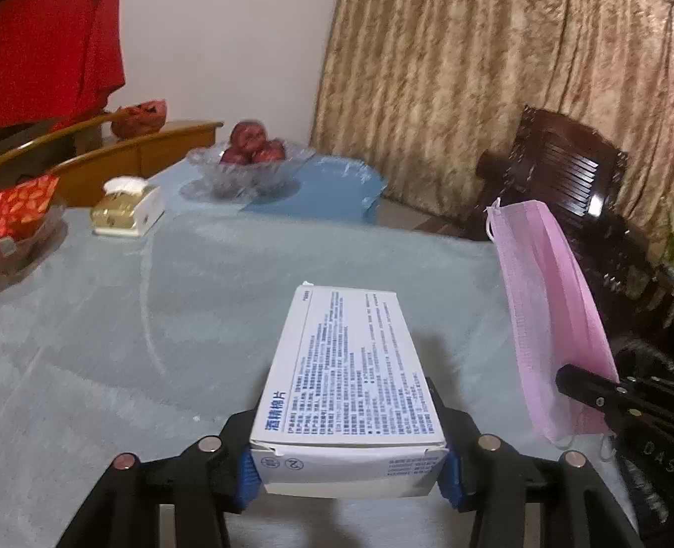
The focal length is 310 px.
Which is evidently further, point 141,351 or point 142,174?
point 142,174

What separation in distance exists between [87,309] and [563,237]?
0.463 meters

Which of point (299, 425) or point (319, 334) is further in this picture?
point (319, 334)

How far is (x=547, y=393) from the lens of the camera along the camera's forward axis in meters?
0.140

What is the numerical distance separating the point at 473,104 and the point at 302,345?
210.4 cm

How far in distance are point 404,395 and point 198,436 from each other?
173 mm

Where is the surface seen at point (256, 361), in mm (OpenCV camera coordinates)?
(-71, 75, 252)

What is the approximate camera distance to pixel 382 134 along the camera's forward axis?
2055 mm

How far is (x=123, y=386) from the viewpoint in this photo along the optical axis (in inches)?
7.99

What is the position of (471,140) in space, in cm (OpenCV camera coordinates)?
(87.2, -90.2, 174.5)

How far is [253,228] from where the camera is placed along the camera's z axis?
434 millimetres

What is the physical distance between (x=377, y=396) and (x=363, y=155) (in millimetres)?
2314

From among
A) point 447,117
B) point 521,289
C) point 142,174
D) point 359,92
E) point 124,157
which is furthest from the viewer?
point 359,92

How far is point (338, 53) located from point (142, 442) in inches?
101.27

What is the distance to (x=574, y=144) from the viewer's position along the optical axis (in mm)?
1227

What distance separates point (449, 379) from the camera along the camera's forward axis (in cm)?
25.6

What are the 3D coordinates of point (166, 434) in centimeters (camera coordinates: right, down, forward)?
(-13.0, 11.5, 17.9)

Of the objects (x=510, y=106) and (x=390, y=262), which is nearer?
(x=390, y=262)

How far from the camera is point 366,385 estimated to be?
0.096 meters

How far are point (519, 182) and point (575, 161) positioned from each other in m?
0.389

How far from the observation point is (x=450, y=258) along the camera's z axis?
1.397ft

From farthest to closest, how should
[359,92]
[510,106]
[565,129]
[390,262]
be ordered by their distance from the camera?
[359,92] → [510,106] → [565,129] → [390,262]

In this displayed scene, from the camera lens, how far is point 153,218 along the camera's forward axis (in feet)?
1.455
